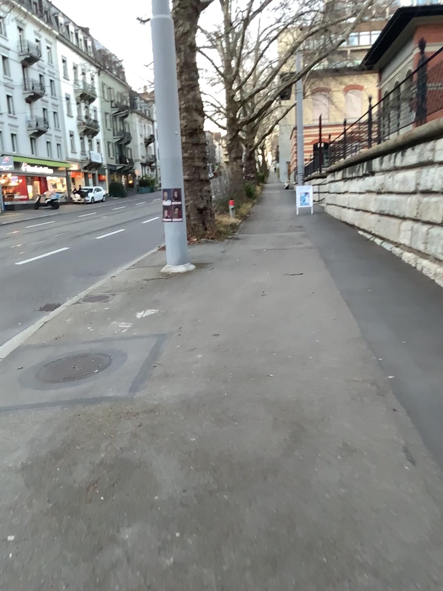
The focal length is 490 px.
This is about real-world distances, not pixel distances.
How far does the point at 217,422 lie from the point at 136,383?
1.03m

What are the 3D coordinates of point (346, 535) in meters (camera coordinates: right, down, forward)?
(0.55, 1.08, 2.15)

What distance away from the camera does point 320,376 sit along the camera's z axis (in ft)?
12.7

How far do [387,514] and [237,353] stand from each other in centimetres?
236

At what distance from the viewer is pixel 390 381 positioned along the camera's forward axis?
3664mm

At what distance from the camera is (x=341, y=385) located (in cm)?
367

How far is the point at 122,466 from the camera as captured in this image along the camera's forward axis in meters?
2.85

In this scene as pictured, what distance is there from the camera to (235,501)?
95.8 inches

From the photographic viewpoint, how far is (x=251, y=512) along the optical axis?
2.34 metres

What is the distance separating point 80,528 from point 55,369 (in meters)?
2.37

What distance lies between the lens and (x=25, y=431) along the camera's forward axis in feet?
11.2

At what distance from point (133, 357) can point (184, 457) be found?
72.4 inches

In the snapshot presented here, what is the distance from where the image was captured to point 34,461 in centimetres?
299

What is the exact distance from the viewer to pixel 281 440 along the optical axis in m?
2.97

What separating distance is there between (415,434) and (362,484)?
2.07 feet

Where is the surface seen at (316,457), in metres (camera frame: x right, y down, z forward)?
(0.54, 0.95, 2.76)

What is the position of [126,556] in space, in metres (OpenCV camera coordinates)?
(-0.41, 1.17, 2.14)
